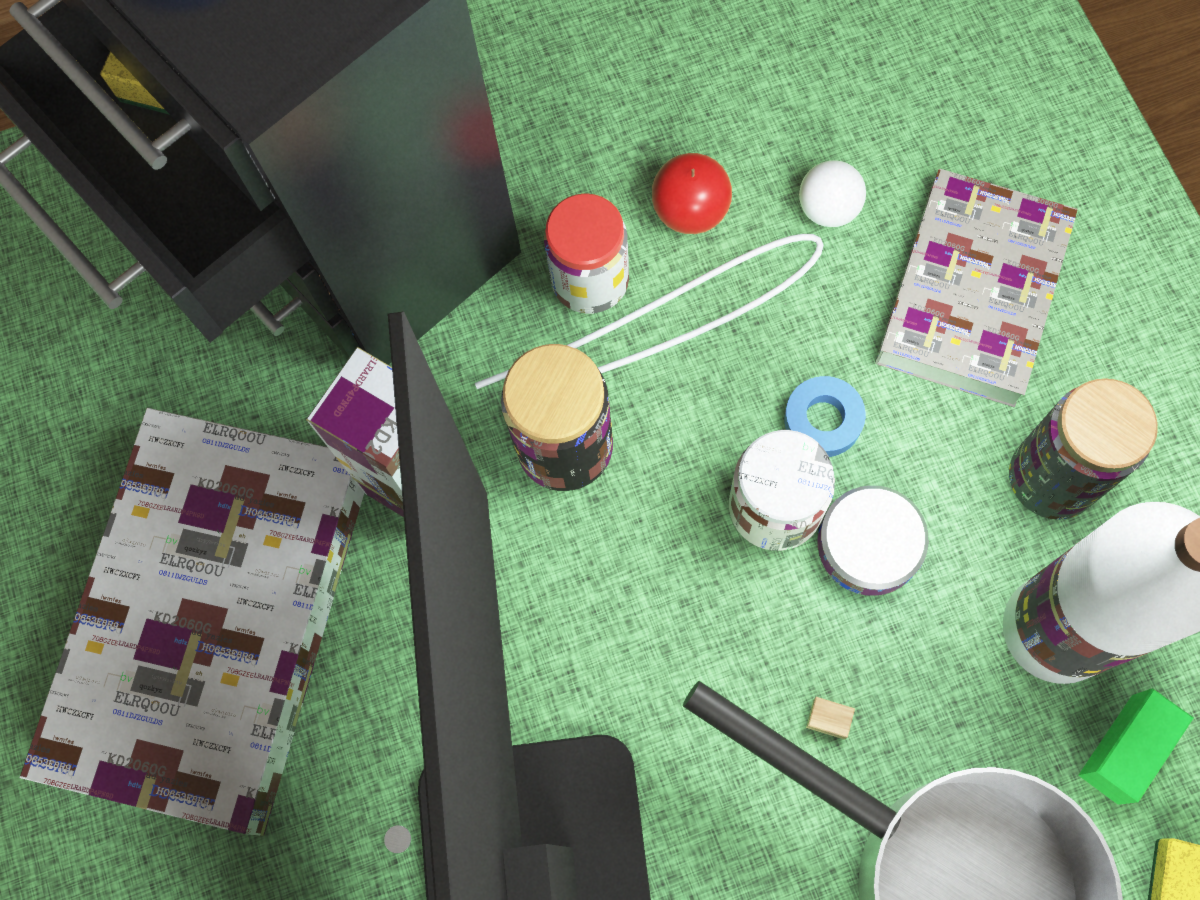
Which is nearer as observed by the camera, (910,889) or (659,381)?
(910,889)

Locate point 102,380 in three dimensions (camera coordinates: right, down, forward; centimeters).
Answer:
(-43.2, -6.0, 118.0)

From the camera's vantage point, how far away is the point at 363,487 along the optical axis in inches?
43.60

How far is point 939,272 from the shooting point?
114.3 centimetres

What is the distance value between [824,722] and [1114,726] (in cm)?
22.4

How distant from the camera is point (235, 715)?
1.04 m

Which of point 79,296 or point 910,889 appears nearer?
point 910,889

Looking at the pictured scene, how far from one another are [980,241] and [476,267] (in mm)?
427

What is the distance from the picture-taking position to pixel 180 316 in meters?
1.19

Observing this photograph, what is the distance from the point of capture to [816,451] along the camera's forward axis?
1.03 metres

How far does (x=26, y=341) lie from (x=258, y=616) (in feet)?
1.16

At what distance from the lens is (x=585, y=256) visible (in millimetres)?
1083

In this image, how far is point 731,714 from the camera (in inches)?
37.75

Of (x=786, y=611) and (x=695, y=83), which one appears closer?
(x=786, y=611)

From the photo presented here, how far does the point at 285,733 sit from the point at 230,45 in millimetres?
525

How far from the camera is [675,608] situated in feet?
3.62

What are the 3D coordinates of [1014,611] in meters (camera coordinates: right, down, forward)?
(0.322, 0.125, 1.055)
